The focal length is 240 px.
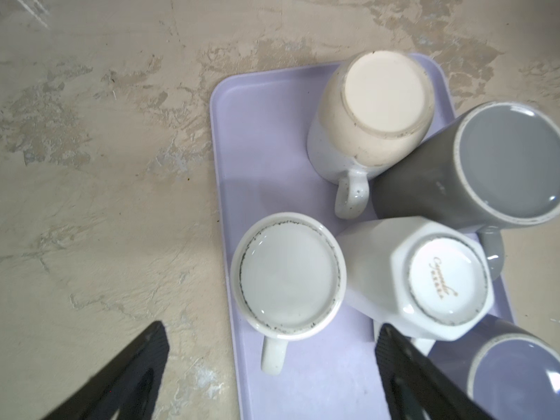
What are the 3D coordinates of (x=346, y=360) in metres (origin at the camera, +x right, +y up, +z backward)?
(0.064, -0.135, -0.232)

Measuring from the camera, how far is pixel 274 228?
166mm

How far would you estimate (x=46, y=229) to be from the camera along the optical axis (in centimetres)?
24.1

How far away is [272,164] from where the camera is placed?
25.7 cm

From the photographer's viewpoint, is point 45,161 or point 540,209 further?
point 45,161

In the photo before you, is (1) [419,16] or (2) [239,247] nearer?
(2) [239,247]

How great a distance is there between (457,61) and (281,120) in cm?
23.1

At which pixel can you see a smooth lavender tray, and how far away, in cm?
[260, 163], 25.6 cm

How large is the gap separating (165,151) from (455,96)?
346mm

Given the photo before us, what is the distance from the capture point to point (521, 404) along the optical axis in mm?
154

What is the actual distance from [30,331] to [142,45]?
31.2 cm

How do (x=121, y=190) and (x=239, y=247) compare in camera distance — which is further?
(x=121, y=190)

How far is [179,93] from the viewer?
268mm

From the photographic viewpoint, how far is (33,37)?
27.3 cm

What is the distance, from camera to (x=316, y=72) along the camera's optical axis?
0.889ft

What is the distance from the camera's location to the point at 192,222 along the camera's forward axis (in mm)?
247

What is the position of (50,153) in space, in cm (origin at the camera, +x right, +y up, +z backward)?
(-25.6, 5.9, -25.3)

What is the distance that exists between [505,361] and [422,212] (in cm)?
9.8
